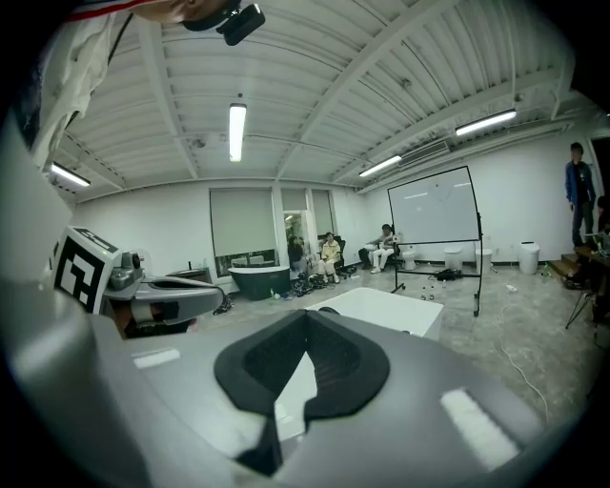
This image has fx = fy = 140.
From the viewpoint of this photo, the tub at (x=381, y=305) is 1026 millimetres away.
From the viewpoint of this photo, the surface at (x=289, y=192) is 3711 millimetres away.
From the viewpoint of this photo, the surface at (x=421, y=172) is 2901 millimetres away.
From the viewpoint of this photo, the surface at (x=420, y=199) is 1604 millimetres away.
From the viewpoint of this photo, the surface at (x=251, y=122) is 1622 millimetres away.
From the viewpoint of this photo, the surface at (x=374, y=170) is 2995 millimetres away.
